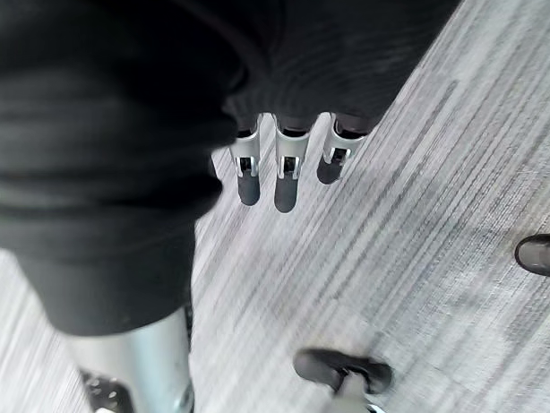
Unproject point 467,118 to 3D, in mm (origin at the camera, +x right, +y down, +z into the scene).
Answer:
(328, -150, 479)

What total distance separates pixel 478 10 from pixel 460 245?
0.411 meters

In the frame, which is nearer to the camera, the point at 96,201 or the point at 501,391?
the point at 96,201

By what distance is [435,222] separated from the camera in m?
0.483

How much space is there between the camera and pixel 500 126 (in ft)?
1.505

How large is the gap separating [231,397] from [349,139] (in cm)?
68.7

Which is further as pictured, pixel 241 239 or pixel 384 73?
pixel 241 239

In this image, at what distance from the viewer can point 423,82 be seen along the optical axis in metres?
0.510

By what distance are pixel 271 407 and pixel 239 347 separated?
13.8cm

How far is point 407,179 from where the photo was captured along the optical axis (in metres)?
0.506

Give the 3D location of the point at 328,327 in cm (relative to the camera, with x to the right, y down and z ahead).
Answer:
(10.5, 24.1, 53.5)

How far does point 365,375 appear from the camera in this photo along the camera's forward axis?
48.6cm

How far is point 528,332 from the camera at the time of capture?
0.422 m

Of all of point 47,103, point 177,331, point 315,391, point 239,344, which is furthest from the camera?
point 239,344

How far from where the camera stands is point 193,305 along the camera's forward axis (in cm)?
67.5

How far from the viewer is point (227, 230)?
65.1cm

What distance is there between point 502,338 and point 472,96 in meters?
0.403

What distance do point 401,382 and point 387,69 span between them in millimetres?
572

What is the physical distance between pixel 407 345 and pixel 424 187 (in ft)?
0.929

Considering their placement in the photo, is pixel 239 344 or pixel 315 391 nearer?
pixel 315 391

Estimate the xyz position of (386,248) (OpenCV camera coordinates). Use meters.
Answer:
(0.206, 0.079, 0.508)

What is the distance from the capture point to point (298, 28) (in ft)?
0.164

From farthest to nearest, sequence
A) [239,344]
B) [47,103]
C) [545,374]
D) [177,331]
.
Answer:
1. [239,344]
2. [545,374]
3. [177,331]
4. [47,103]
